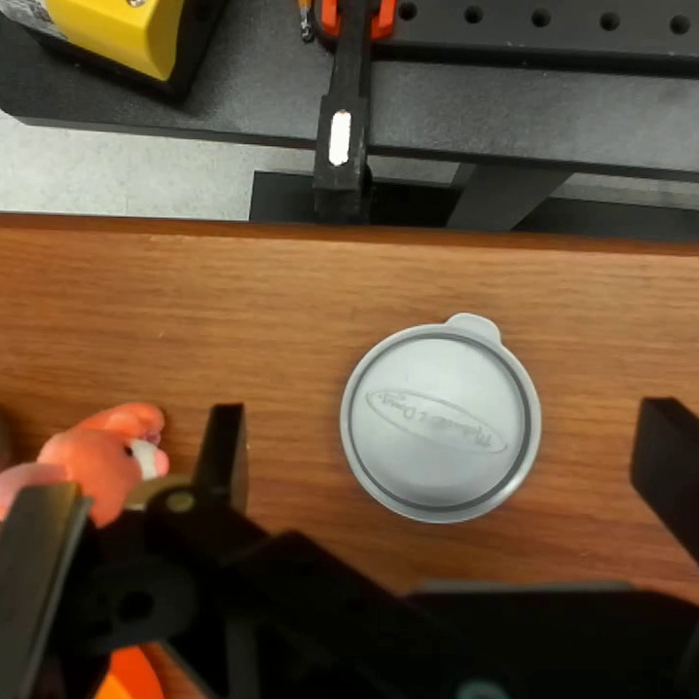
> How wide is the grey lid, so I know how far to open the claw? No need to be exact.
Roughly 68 millimetres
